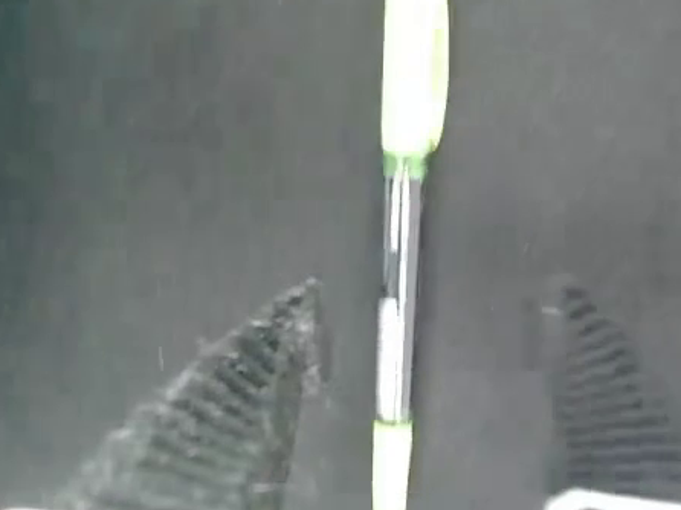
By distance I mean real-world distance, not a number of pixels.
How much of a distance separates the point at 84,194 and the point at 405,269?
0.08 metres

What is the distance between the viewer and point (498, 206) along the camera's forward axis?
0.18 m

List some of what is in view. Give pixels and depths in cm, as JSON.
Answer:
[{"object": "green pen", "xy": [405, 240], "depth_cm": 17.8}]

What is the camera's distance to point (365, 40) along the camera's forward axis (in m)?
0.17

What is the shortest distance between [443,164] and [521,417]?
76mm

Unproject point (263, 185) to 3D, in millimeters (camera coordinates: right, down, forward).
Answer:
(-19, -18, 175)

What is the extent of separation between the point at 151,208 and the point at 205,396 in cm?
8.4

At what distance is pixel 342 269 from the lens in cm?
18.2

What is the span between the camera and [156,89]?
168mm

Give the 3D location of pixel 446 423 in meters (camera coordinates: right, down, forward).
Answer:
(0.030, 0.047, 0.194)

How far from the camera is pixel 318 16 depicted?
165mm

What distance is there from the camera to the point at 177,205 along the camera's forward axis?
0.18 m

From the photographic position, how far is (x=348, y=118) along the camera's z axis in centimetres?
17.2

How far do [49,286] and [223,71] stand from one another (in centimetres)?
6.9

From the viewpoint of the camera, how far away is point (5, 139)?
17.0 centimetres
